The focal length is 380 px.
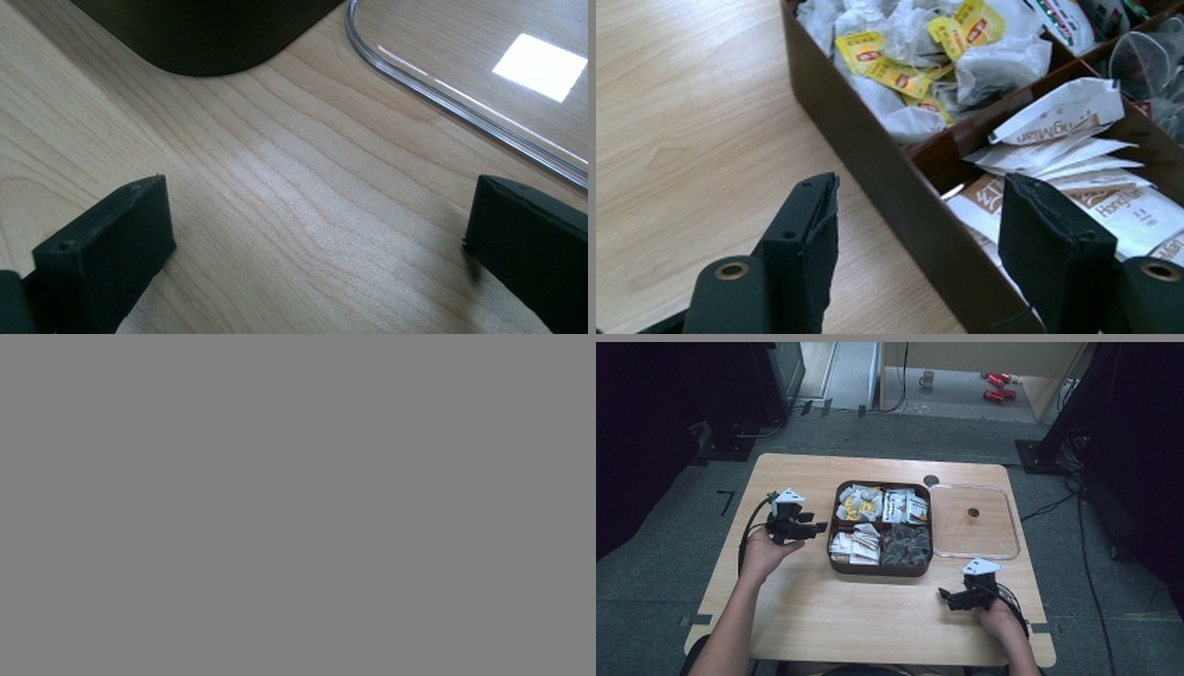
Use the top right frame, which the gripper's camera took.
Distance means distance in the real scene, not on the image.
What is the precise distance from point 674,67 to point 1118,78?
266mm

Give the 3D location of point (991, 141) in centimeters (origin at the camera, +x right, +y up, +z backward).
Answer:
(4.9, 1.2, -18.3)

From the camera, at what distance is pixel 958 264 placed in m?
0.149

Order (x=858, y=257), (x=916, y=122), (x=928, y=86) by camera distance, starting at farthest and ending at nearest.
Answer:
1. (x=928, y=86)
2. (x=858, y=257)
3. (x=916, y=122)

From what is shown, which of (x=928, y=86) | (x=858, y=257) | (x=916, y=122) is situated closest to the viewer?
(x=916, y=122)

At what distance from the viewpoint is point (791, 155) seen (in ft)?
0.693

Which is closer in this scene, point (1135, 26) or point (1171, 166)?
point (1171, 166)

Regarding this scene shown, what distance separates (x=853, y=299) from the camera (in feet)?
0.581

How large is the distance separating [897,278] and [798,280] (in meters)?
0.121

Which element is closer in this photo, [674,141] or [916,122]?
[916,122]

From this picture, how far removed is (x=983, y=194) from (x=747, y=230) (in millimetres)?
117

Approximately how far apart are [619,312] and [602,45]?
0.168 metres

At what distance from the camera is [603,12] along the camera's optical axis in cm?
24.7

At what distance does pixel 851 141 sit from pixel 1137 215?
0.138 m

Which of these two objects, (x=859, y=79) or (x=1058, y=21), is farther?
(x=1058, y=21)

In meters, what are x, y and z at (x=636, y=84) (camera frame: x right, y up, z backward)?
(-0.148, 0.048, -0.222)

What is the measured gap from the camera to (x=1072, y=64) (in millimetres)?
203

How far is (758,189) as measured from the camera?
0.198 meters

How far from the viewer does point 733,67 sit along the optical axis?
0.782 ft

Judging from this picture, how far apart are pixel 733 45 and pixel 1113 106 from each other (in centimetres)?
22.5

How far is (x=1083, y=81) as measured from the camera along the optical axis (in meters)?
0.176

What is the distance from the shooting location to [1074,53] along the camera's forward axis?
207mm

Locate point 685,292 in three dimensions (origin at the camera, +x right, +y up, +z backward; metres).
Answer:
(-0.093, -0.057, -0.168)
